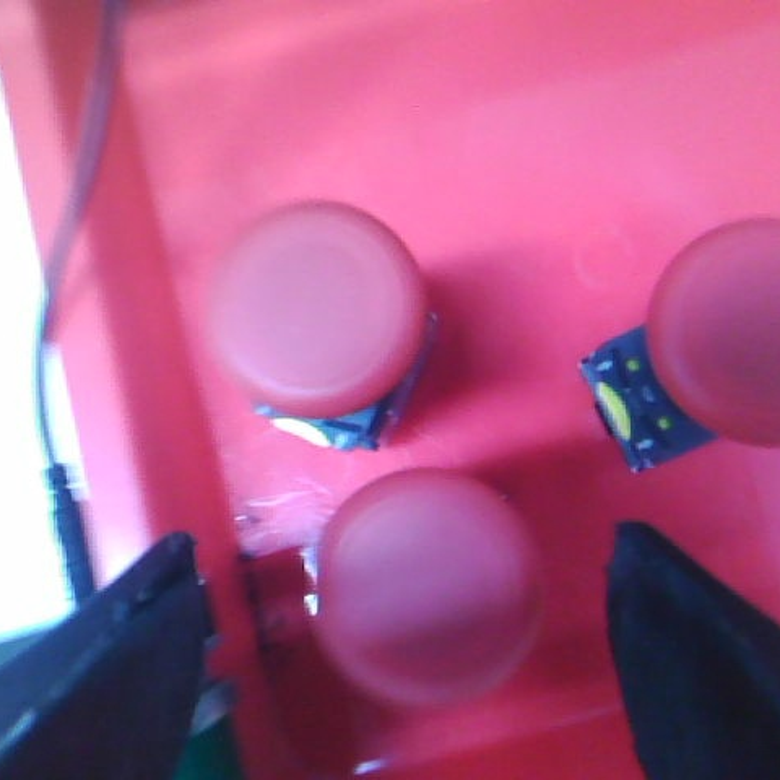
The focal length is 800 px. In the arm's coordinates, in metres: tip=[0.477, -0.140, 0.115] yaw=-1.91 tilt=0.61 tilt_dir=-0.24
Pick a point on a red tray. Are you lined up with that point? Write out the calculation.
Red tray: at (538, 130)
Spot straight below the gripper: (425, 589)
Offset right in the picture ~ 0.031 m
Offset up in the picture ~ 0.120 m
Picture right, in the arm's axes = (cos(yaw), sin(yaw)) = (cos(-1.91), sin(-1.91)) = (-0.333, -0.943)
Picture up, in the arm's axes = (-sin(yaw), cos(yaw)) = (0.943, -0.333)
Move = offset right * picture right + offset up * picture up = 0.031 * (-0.333, -0.943) + 0.120 * (0.943, -0.333) = (0.103, -0.069) m
Goal = tip + move = (0.477, -0.140) + (0.103, -0.069) = (0.580, -0.209) m
Length of the move = sqrt(0.103**2 + (-0.069)**2) = 0.124 m
Lined up (within 0.02 m)? 0.124 >= 0.02, so no
